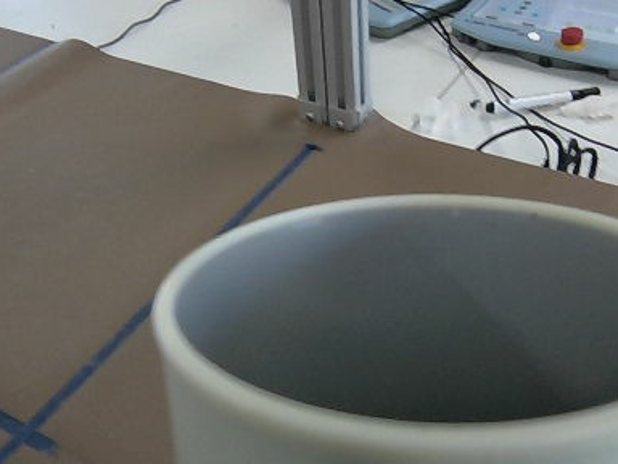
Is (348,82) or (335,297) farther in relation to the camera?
(348,82)

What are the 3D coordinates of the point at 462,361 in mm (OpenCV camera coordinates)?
(26, 22, 127)

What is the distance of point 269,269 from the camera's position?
0.119 m

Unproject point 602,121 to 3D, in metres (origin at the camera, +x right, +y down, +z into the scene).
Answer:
(0.343, -0.129, 0.849)

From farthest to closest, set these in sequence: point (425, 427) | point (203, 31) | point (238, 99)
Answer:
point (203, 31)
point (238, 99)
point (425, 427)

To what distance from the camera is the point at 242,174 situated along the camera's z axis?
661 millimetres

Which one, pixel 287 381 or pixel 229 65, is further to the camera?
pixel 229 65

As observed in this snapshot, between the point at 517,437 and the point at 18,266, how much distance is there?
0.576m

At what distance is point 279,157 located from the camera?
677mm

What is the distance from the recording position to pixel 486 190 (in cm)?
61.0

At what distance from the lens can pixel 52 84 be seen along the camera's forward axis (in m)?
0.816

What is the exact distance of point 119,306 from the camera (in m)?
0.553

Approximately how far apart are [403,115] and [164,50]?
39.1cm

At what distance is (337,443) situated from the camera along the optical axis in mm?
81

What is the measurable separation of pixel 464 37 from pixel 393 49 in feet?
0.325

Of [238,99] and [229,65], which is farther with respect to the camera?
[229,65]

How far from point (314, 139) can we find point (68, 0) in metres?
0.749

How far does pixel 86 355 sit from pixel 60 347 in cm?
2.2

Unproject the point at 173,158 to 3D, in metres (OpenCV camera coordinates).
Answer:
(-0.125, -0.068, 0.690)

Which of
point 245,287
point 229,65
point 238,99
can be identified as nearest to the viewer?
point 245,287

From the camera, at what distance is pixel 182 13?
117.0 cm

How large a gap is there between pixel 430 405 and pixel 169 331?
2.14 inches

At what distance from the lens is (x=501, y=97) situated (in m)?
0.901
